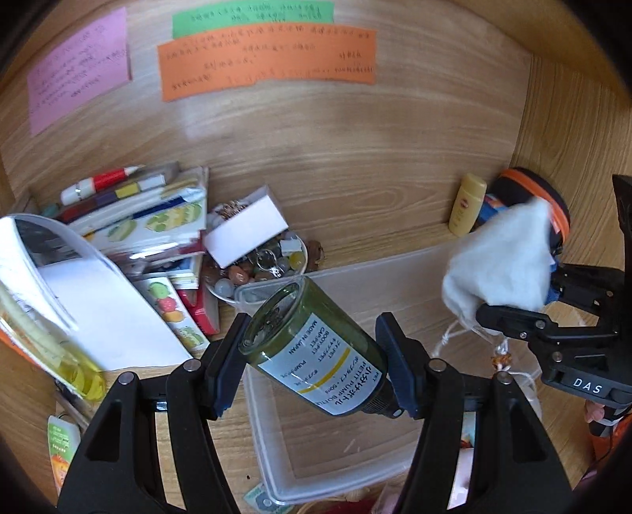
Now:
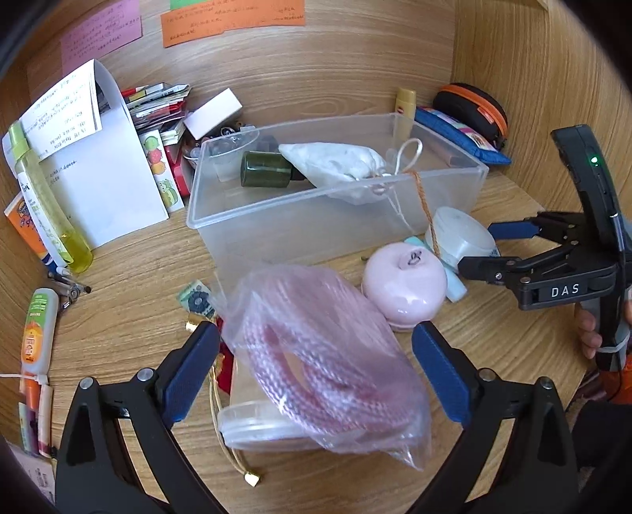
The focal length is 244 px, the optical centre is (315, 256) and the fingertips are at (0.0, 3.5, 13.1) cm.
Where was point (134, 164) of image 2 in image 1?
[137, 315]
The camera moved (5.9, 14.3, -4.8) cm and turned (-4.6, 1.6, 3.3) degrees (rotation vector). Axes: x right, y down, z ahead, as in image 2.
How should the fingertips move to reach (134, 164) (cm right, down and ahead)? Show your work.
Same point in image 1: (137, 315)
Lens distortion: too large to triangulate
Depth ≈ 19.8 cm
Right of the camera ≈ -19.9 cm
Down from the camera ≈ -10.0 cm
From the fingertips = (right, down, depth) − fingertips = (-19.9, -10.0, 19.8) − (0.0, 3.5, 13.1) = (-19.9, -13.5, 6.7) cm
Between the fingers? no
